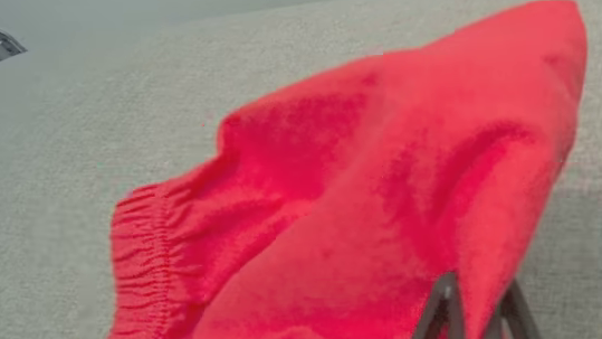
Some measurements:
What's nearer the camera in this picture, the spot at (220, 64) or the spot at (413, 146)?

The spot at (413, 146)

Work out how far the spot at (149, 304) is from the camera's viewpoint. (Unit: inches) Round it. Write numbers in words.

Six inches

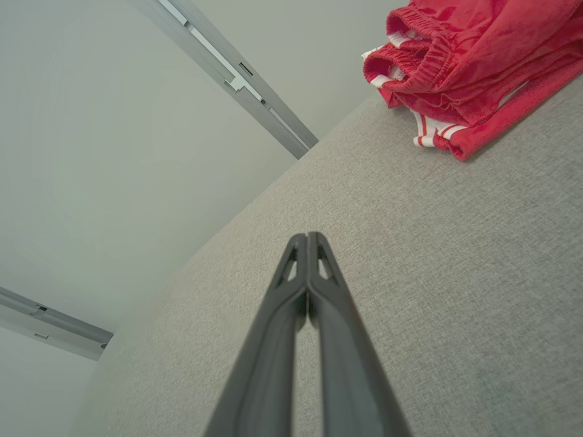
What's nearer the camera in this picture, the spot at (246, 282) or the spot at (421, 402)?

The spot at (421, 402)

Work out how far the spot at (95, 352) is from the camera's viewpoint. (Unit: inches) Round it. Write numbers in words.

Thirty-nine inches

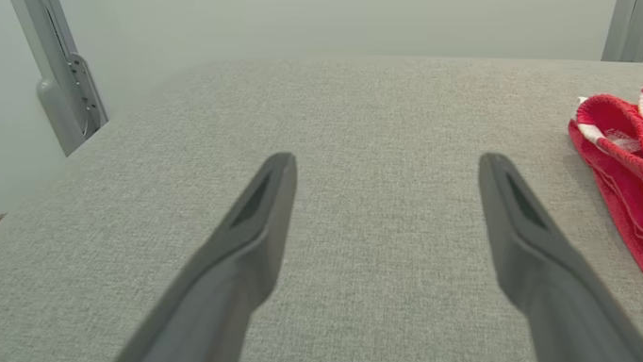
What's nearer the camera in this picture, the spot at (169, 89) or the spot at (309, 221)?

The spot at (309, 221)

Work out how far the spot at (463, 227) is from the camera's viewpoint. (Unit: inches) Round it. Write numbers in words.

Eleven inches

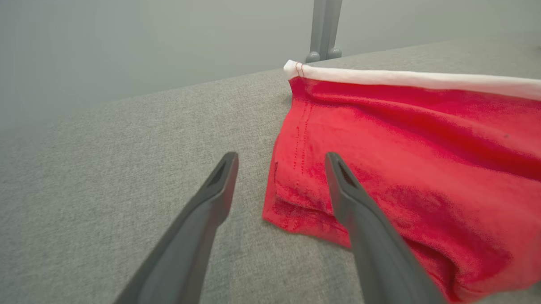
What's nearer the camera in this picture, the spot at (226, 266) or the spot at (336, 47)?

The spot at (226, 266)

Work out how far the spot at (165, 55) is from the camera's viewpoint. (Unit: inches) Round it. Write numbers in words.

Eighteen inches

